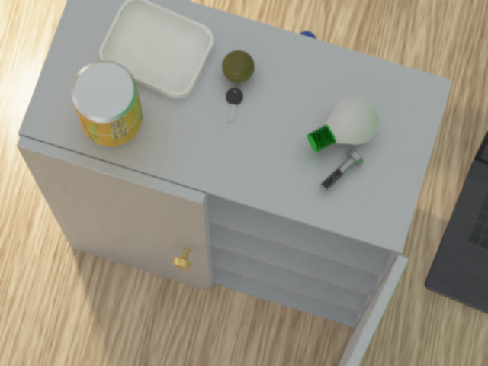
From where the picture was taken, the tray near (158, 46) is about 1.8 meters away.
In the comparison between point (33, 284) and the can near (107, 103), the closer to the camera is the can near (107, 103).
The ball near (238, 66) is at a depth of 1.7 meters.
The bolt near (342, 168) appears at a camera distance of 1.7 meters.
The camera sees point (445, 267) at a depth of 2.3 meters.
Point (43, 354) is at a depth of 2.3 meters.
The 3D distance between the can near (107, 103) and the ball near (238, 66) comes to 0.2 meters.
